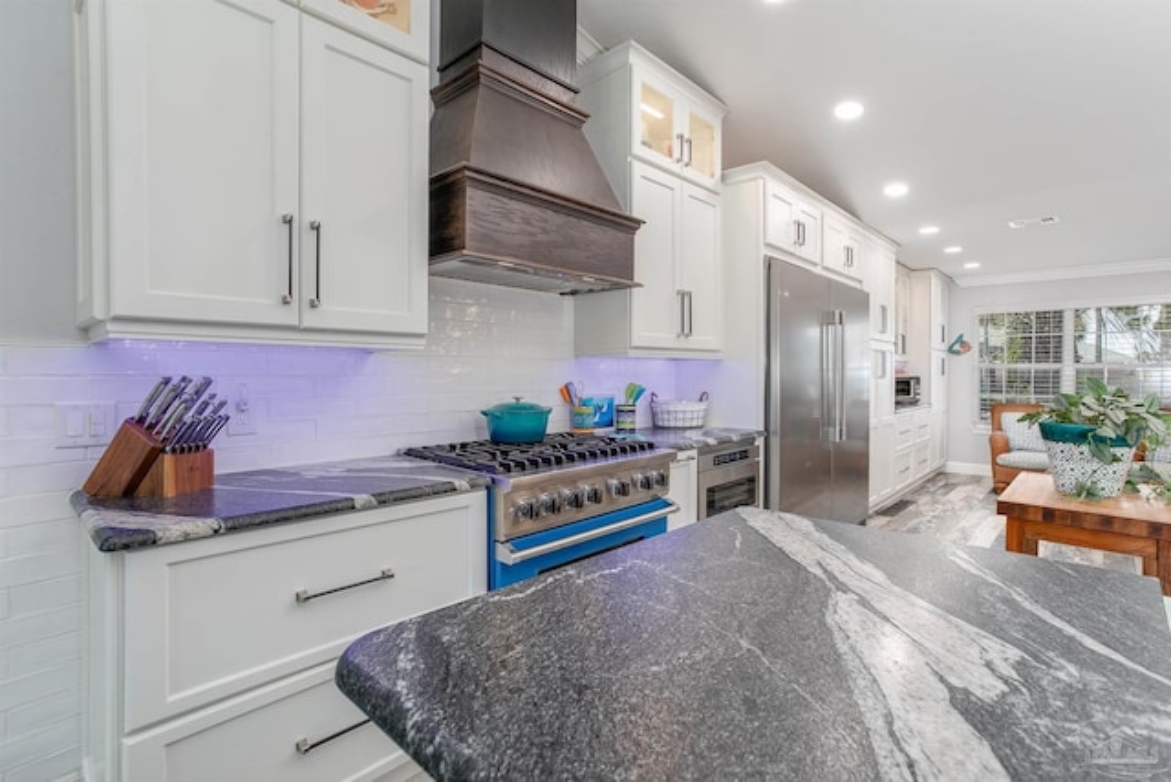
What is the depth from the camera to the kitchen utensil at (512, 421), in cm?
232.8
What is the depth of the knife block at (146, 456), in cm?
141.7
